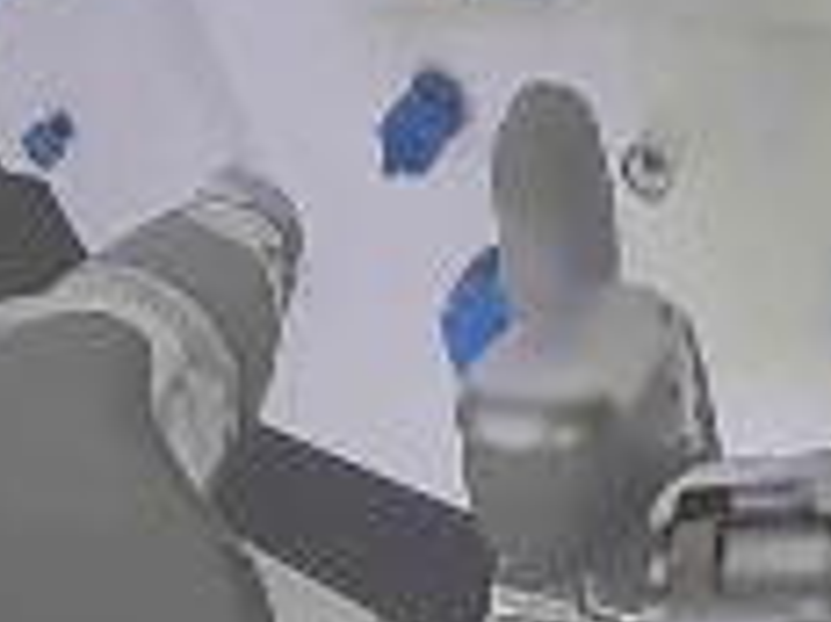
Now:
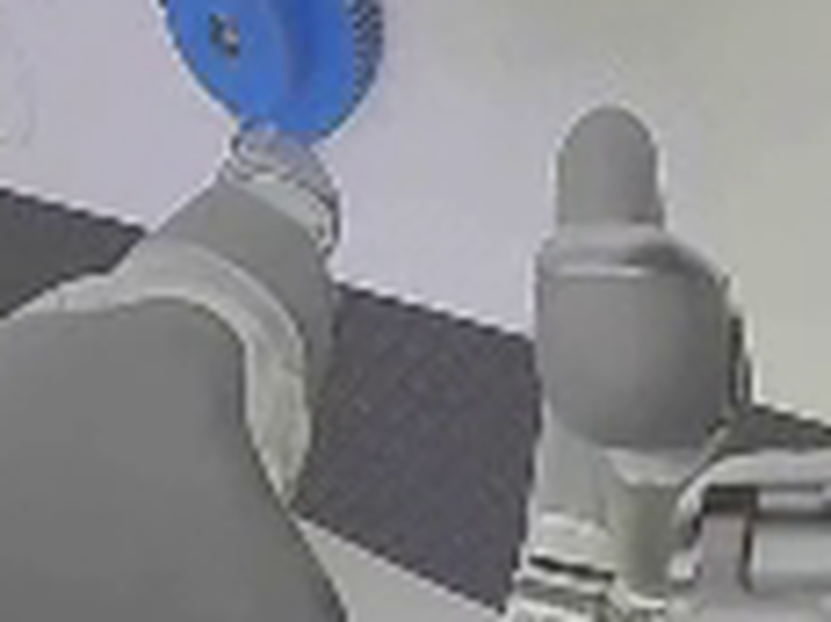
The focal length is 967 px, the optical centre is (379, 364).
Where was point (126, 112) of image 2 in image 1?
[413, 434]
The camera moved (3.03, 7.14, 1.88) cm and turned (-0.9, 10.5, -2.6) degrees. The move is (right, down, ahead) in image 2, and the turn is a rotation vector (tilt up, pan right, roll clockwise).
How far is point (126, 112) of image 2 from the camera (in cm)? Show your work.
Match in image 1: (413, 434)
Lens distortion: too large to triangulate
Depth by eye ≈ 27.7 cm
